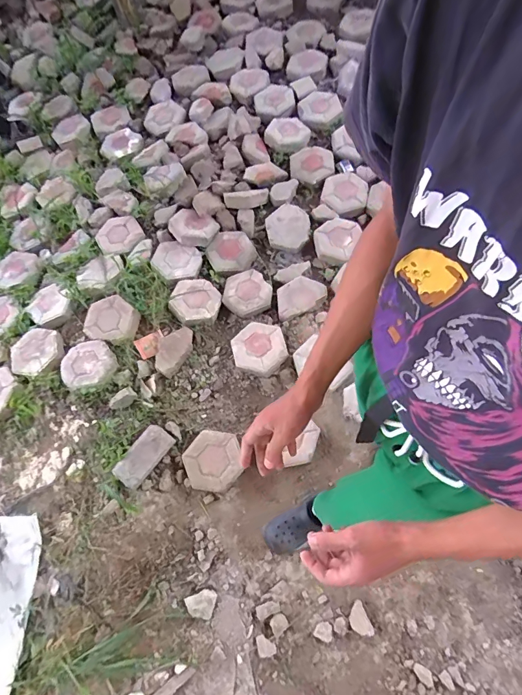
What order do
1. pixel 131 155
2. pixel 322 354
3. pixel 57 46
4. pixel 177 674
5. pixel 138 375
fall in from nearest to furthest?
pixel 322 354
pixel 177 674
pixel 138 375
pixel 131 155
pixel 57 46

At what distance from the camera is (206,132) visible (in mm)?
1885

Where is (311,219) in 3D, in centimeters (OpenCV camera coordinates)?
(22.1, -56.3, 173.1)

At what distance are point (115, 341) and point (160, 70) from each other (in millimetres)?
1624

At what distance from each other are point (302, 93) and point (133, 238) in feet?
3.66

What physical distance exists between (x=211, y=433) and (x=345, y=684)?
0.84m

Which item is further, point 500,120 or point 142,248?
point 142,248

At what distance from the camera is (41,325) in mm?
1558

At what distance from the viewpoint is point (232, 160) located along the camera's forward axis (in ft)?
6.04

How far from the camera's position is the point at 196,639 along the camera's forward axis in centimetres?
119.6

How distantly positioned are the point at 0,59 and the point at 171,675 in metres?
2.90

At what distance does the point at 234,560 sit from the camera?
4.257 feet

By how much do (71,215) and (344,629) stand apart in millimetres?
1902

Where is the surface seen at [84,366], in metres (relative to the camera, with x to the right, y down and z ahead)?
(-0.646, 0.070, 1.441)

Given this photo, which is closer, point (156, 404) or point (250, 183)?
point (156, 404)

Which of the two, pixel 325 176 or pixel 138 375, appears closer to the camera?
pixel 138 375

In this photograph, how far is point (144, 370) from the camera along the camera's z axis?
58.48 inches

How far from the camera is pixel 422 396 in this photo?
38.1 centimetres

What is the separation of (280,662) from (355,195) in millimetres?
1741

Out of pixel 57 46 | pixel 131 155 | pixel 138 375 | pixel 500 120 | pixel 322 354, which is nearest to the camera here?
pixel 500 120

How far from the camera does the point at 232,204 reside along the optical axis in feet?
5.77

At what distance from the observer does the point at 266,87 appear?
1.99 m

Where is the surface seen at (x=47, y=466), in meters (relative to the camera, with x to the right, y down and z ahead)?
(-0.750, 0.420, 1.383)
